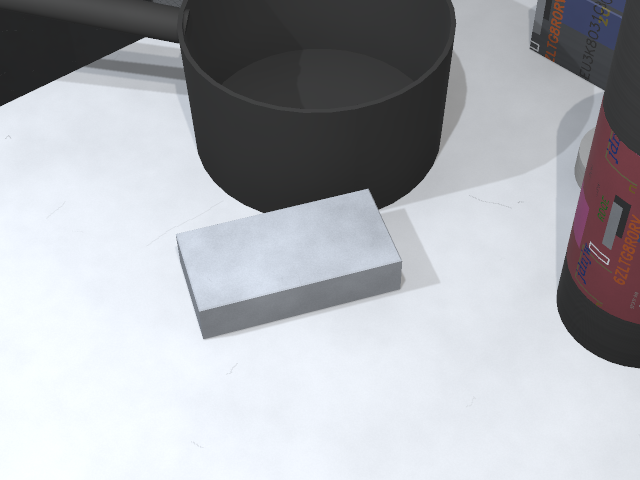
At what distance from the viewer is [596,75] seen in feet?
2.588

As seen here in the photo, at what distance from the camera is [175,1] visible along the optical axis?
1.904m

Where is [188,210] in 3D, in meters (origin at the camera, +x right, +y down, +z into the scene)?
(-0.083, -0.019, 0.724)

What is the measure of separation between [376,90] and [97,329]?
261 millimetres

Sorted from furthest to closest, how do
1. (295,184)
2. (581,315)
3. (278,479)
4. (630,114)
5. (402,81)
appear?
(402,81) > (295,184) > (581,315) > (278,479) > (630,114)

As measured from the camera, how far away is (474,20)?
0.844 m

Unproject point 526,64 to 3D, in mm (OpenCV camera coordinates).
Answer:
(146, -124, 811)

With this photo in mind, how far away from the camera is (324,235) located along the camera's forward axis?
26.45 inches

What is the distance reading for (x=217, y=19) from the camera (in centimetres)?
75.7

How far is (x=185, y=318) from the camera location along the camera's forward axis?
66.8cm

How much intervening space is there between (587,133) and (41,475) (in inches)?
15.63

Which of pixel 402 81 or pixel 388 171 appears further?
pixel 402 81

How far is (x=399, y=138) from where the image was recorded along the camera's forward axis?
2.235ft

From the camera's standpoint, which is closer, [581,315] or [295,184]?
[581,315]

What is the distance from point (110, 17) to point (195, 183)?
117mm

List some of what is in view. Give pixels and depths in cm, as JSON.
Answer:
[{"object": "pot", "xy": [299, 75], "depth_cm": 80.0}]

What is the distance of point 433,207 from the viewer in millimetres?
723

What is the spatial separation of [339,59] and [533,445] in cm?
32.6
